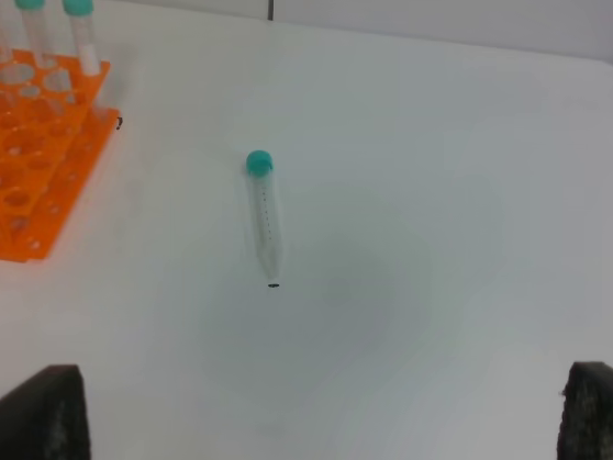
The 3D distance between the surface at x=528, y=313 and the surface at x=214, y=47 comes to 40cm.
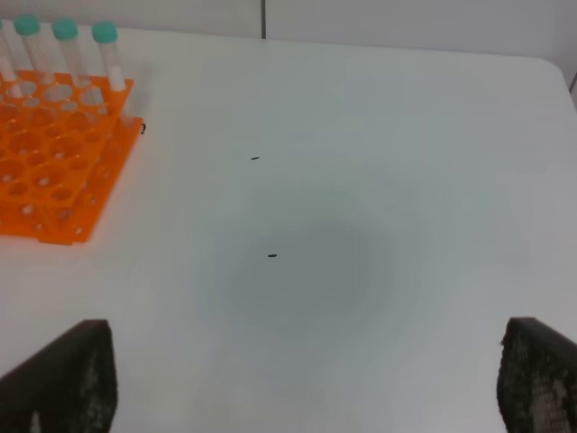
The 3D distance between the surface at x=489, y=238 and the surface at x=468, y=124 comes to 17cm.
